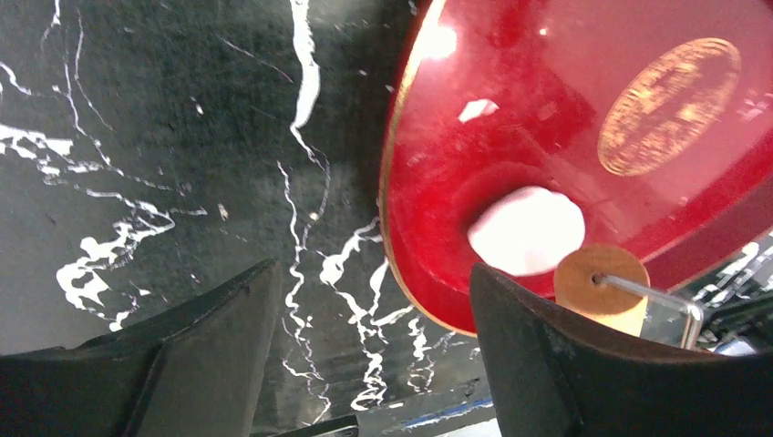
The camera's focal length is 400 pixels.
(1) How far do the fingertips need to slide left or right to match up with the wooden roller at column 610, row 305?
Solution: right 81mm
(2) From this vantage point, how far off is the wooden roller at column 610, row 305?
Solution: 133mm
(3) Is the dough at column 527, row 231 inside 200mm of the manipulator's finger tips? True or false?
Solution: true
